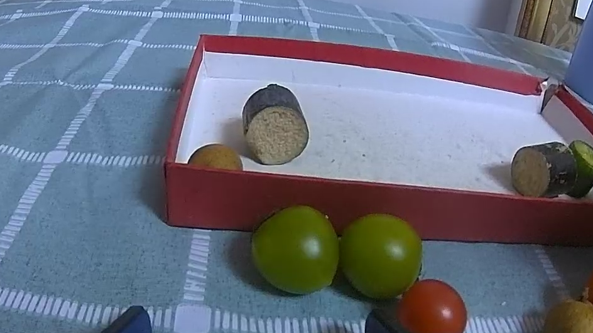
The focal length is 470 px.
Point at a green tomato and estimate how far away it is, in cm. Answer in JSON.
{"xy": [294, 246], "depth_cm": 17.1}
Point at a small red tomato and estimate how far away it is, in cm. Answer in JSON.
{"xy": [430, 309], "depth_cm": 15.8}
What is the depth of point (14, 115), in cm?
28.2
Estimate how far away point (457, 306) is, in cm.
16.0
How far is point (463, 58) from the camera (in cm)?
48.4
